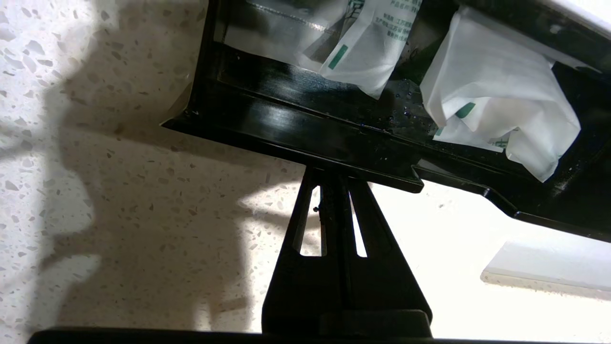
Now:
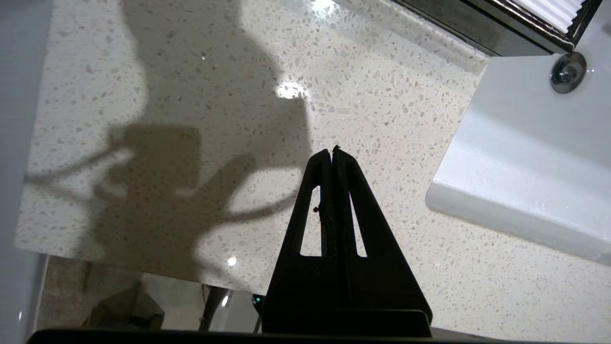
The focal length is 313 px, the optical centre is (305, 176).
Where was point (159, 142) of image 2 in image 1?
[132, 256]
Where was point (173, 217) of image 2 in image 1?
[166, 324]
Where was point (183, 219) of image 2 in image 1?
[179, 324]
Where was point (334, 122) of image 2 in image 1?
hidden
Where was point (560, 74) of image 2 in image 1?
out of view
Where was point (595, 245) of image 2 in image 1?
out of view
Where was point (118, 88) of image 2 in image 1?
[60, 204]
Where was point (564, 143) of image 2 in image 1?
out of view
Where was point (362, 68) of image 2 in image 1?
hidden
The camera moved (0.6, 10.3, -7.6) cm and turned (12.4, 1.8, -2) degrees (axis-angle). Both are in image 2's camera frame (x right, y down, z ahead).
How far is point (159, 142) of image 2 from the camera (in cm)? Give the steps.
Same point in image 1: (132, 256)
Lens distortion: small
Without the rotation = (132, 256) rotated by (-12.4, -1.8, 2) degrees = (99, 329)
Shift in y = 329 − 142 = 187 px
Pixels from centre = 329 − 176 = 153 px
Depth = (focal length × move down − pixels from centre × move ahead) / shift = (313 × 10.3 − 153 × (-7.6)) / 187 = (3223.9 − (-1162.8)) / 187 = 4386.7 / 187 = 23.5 cm
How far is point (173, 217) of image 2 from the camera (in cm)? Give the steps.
Same point in image 1: (166, 324)
Lens distortion: small
Without the rotation = (166, 324) rotated by (-12.4, -1.8, 2) degrees = (126, 415)
Shift in y = 415 − 217 = 198 px
Pixels from centre = 415 − 176 = 239 px
Depth = (focal length × move down − pixels from centre × move ahead) / shift = (313 × 10.3 − 239 × (-7.6)) / 198 = (3223.9 − (-1816.4)) / 198 = 5040.3 / 198 = 25.5 cm
